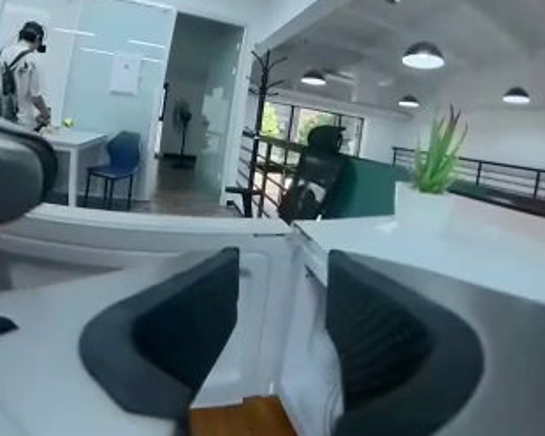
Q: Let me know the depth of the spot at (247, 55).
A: around 281.3 cm
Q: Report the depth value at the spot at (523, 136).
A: around 412.9 cm
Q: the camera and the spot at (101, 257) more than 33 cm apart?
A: no
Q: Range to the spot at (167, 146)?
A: around 450.6 cm
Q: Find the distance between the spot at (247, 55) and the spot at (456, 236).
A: around 327.8 cm
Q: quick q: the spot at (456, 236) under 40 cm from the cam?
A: yes
